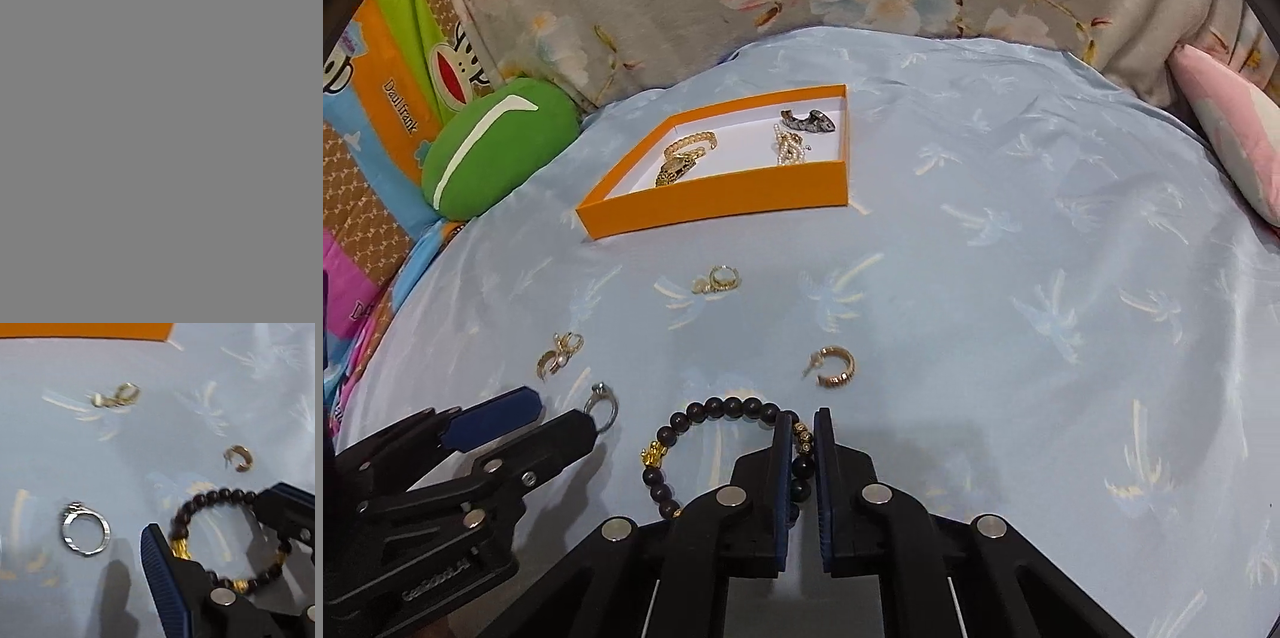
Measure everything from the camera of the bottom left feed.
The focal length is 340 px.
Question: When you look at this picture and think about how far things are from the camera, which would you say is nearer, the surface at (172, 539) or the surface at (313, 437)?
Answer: surface at (172, 539)

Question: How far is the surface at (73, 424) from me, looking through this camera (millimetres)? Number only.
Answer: 174

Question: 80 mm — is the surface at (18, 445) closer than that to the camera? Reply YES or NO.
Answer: NO

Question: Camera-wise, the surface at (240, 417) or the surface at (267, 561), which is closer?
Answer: surface at (267, 561)

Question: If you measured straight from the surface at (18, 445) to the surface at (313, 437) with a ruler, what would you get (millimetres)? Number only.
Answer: 223

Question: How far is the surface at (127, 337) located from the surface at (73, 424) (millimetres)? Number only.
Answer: 104

